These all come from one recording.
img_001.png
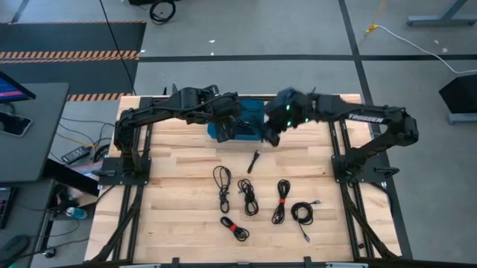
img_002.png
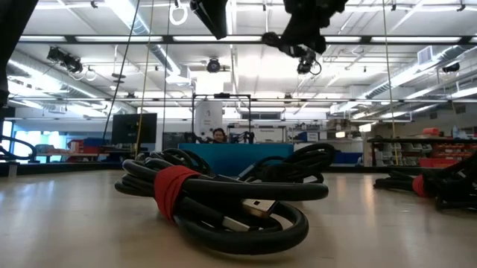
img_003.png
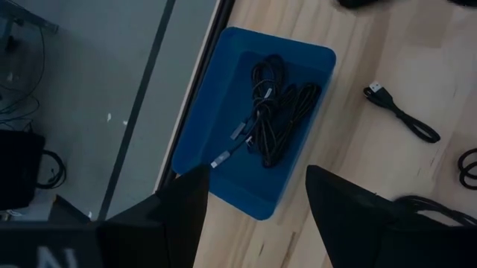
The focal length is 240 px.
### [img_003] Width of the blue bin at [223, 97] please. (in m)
approx. 0.19 m

